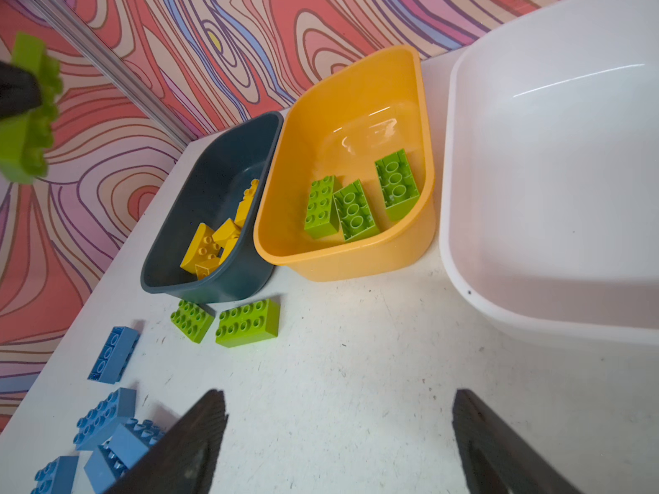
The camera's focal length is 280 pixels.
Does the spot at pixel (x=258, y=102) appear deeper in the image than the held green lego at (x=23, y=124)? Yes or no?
Yes

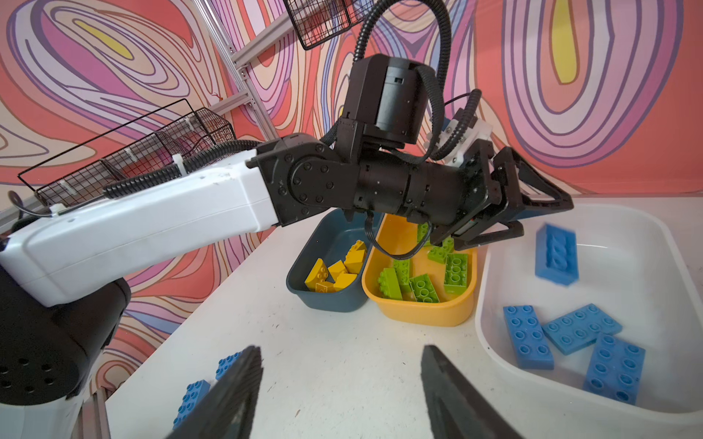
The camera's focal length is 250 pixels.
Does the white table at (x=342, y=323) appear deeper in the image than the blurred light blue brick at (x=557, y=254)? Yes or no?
Yes

